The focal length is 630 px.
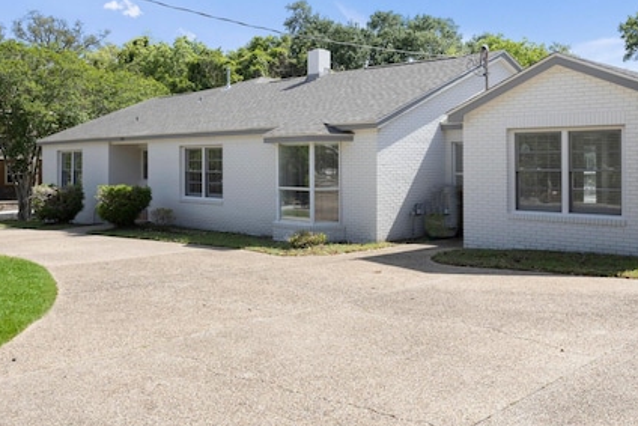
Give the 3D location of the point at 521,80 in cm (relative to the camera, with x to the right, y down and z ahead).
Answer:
(382, -249, 1160)

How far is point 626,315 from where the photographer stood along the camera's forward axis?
6968mm

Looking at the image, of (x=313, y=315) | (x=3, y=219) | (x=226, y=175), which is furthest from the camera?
(x=3, y=219)

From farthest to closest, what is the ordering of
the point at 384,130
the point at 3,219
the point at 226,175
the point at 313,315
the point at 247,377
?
1. the point at 3,219
2. the point at 226,175
3. the point at 384,130
4. the point at 313,315
5. the point at 247,377

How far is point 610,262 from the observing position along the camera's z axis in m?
10.2

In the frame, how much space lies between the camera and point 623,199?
422 inches

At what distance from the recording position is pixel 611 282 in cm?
897

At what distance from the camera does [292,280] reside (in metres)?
9.82

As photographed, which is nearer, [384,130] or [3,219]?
[384,130]

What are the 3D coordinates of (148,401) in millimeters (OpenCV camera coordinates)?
(-1258, 1388, 4750)

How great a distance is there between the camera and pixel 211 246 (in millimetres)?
14649

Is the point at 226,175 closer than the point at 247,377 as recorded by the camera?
No

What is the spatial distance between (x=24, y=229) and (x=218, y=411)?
17.5 m

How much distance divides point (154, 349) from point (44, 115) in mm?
19960

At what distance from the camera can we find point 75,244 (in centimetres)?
1516

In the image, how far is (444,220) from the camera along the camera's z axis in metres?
14.6

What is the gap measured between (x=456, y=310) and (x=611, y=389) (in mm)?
2826

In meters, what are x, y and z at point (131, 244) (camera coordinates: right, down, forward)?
(-4.42, 0.74, 15.10)

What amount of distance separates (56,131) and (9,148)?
182 centimetres

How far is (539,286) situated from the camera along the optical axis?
878 centimetres

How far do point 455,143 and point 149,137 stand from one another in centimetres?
914

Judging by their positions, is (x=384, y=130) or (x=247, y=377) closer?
(x=247, y=377)

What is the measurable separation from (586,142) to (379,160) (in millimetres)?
4375
